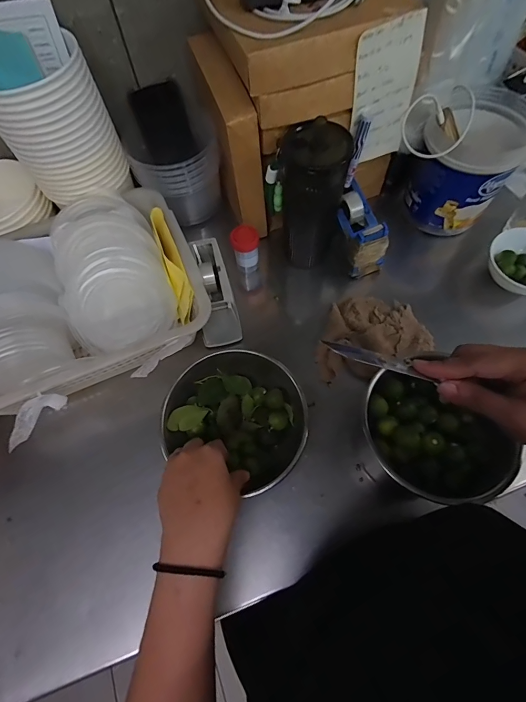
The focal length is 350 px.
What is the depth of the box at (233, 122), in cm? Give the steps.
Edges: (209, 32), (262, 236)
Physical size ≈ 32.0 cm
Size in pixels = sqrt((262 - 209)^2 + (236 - 32)^2) = 211 px
Distance from the camera = focal length * physical size / size in pixels = 350 * 32.0 / 211 = 53.1 cm
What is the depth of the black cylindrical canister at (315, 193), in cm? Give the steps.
Edges: (328, 120), (291, 264)
Physical size ≈ 21.6 cm
Size in pixels = sqrt((328 - 291)^2 + (264 - 120)^2) = 149 px
Distance from the camera = focal length * physical size / size in pixels = 350 * 21.6 / 149 = 50.7 cm
